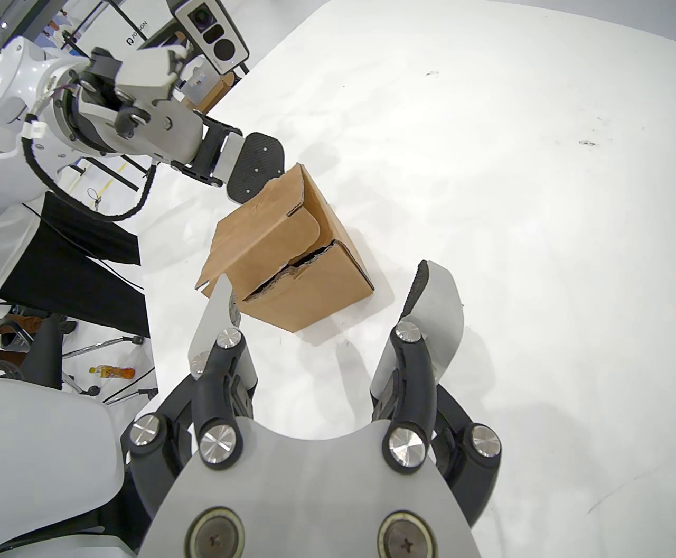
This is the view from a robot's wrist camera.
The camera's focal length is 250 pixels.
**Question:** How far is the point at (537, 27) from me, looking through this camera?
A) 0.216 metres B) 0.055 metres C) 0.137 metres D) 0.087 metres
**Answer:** A

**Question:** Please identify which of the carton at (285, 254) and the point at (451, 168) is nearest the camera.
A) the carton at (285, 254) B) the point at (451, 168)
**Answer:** A

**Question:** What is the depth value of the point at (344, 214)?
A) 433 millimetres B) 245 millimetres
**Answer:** B

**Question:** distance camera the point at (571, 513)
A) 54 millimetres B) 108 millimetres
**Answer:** B

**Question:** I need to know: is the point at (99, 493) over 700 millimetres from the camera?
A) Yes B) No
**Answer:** B

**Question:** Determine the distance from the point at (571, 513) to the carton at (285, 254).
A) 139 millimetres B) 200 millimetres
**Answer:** B

